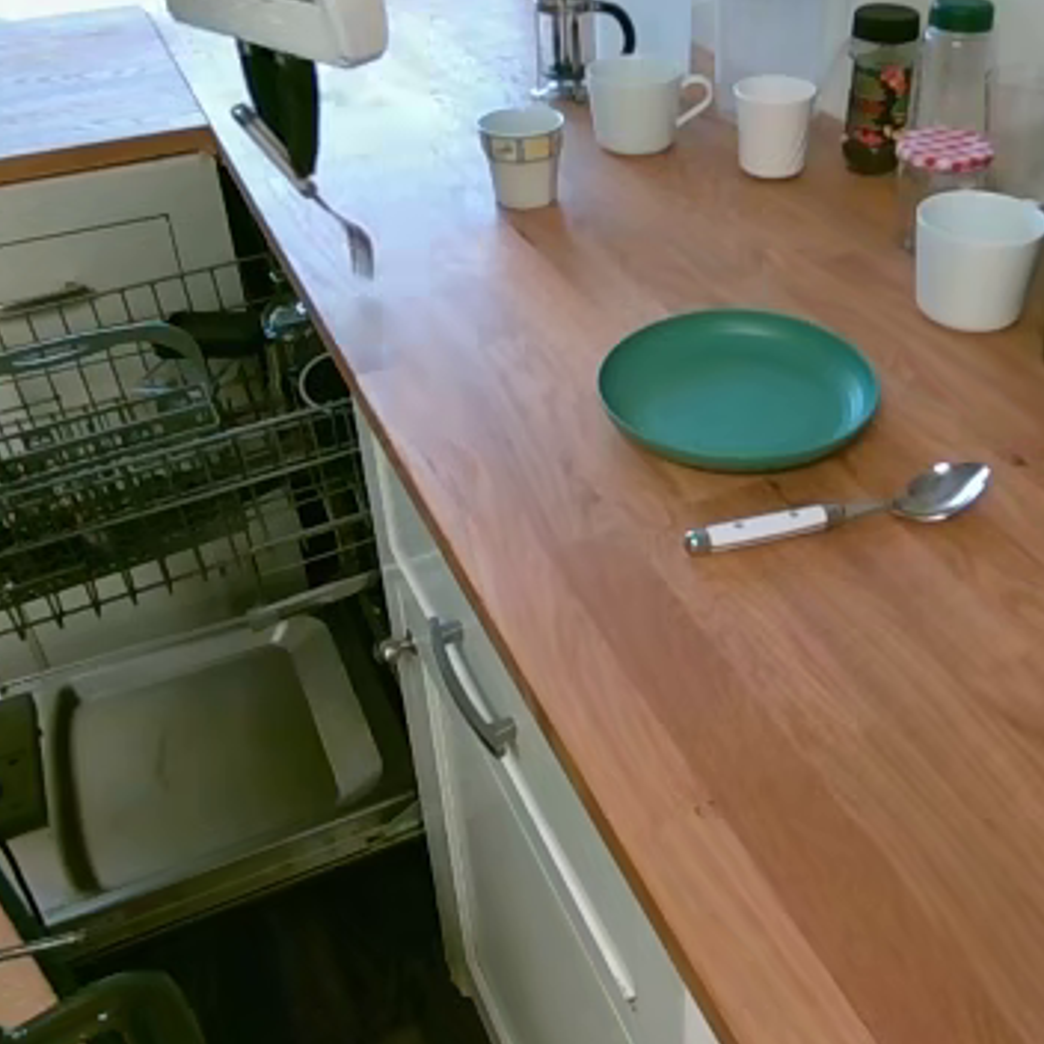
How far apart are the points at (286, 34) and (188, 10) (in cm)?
11.4
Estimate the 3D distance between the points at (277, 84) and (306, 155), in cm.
5.5
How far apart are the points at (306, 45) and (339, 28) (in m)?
0.043
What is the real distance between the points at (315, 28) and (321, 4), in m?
0.023
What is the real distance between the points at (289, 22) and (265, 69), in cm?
6.5
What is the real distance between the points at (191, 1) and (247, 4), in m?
0.070
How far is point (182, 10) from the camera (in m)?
0.832
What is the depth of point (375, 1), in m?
0.742
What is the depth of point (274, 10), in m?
0.764
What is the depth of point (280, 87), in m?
0.811
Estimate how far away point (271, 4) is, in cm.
76.4
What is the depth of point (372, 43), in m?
0.749
